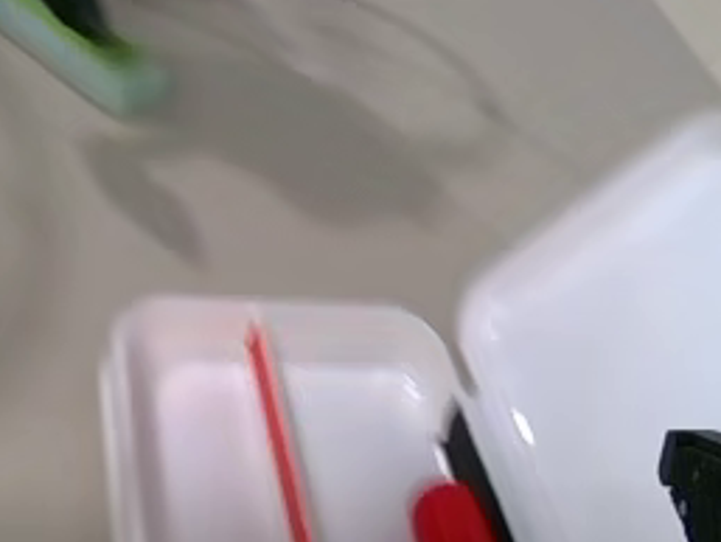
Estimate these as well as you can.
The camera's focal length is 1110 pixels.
[INFO] true distance the surface at x=253, y=18 to the surface at x=649, y=167: 21.3cm
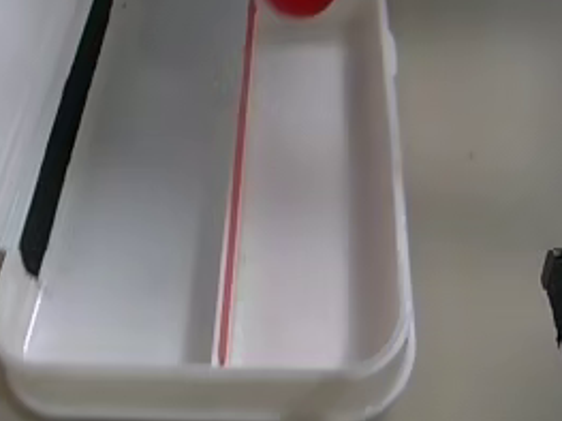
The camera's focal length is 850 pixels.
[INFO] true distance the surface at x=174, y=9 to the surface at x=347, y=80: 6.3cm
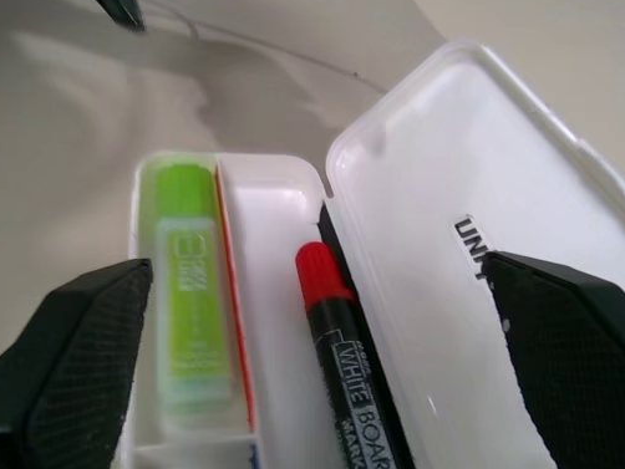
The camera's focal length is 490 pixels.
[INFO] true distance the surface at x=222, y=182 to the surface at x=220, y=299: 6.9cm
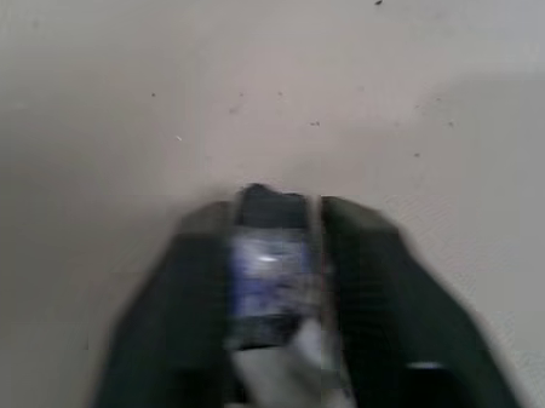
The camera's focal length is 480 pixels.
[INFO] true distance the surface at x=75, y=9 to the surface at x=237, y=72: 5.0cm
